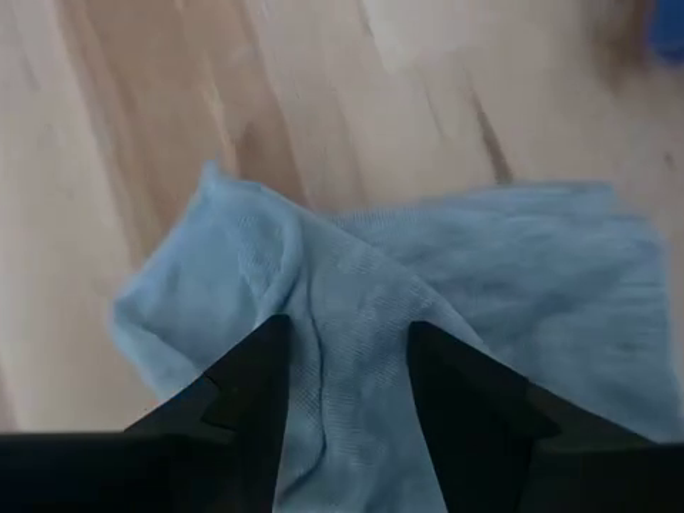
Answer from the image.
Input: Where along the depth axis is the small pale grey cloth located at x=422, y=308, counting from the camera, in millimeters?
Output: 112 millimeters
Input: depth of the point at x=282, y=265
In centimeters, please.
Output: 11.3 centimeters
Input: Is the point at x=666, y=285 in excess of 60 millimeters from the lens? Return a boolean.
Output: true
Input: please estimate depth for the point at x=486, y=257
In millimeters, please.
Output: 115 millimeters
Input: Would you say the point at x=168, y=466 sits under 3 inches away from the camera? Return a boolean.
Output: true
